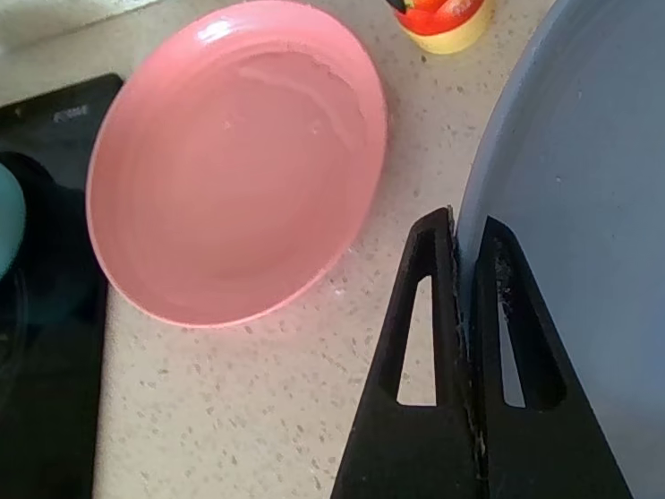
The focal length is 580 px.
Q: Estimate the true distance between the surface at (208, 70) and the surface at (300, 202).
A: 12.4cm
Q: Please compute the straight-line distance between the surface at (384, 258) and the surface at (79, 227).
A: 22.6cm
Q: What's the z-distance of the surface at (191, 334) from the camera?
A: 35.8cm
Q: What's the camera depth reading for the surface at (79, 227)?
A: 41.9cm
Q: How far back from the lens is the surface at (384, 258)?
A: 31.8cm
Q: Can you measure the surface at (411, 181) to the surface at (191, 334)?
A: 15.9cm
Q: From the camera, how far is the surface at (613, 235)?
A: 16.1cm
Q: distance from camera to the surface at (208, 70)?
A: 40.4cm
